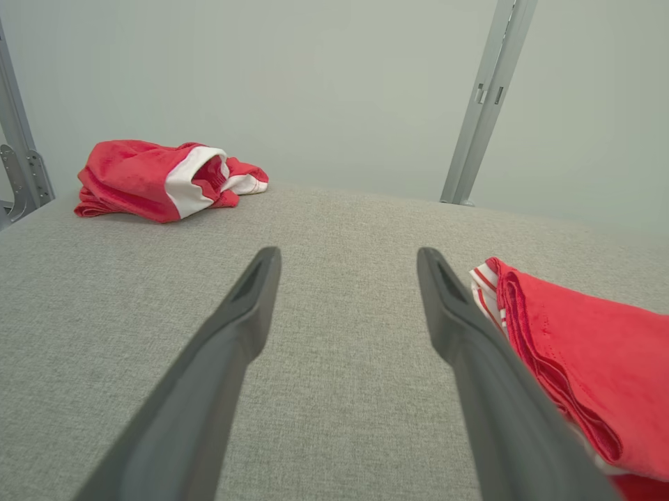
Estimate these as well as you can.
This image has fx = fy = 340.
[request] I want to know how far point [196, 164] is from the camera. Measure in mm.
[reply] Depth: 310 mm.
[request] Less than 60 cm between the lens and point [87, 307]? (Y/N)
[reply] Y.
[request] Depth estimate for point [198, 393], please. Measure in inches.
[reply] Close to 2.6 in.
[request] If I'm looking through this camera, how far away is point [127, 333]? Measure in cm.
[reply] Roughly 22.4 cm from the viewpoint.
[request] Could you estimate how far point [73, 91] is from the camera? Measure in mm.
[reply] That's 635 mm.
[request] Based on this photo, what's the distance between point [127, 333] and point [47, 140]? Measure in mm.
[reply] Best guess: 724 mm.
